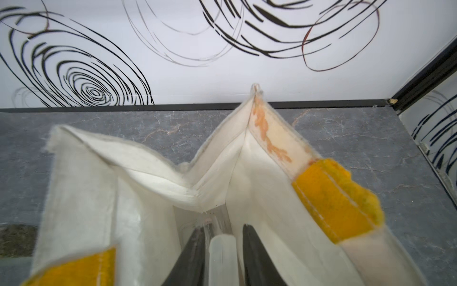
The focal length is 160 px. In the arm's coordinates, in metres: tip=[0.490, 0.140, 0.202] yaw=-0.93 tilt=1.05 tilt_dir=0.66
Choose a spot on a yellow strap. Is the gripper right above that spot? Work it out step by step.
Yellow strap: pixel (336, 197)
Spot straight below the gripper: (229, 247)
Error right in the picture ≈ 0.062 m
Error up in the picture ≈ 0.015 m
Picture right, in the arm's axes = (cos(yaw), sin(yaw)) = (cos(-0.93), sin(-0.93)) = (0.598, -0.802)
Picture up, in the arm's axes = (-sin(yaw), cos(yaw)) = (0.802, 0.598)
Move = error right × picture right + error up × picture up = 0.062 × (0.598, -0.802) + 0.015 × (0.802, 0.598) = (0.049, -0.041) m
Goal = tip + move = (0.490, 0.140) + (0.049, -0.041) = (0.539, 0.099) m
Length of the move = √(0.049² + (-0.041)²) = 0.064 m
Lined up (within 0.02 m)? 0.064 ≥ 0.02, so no
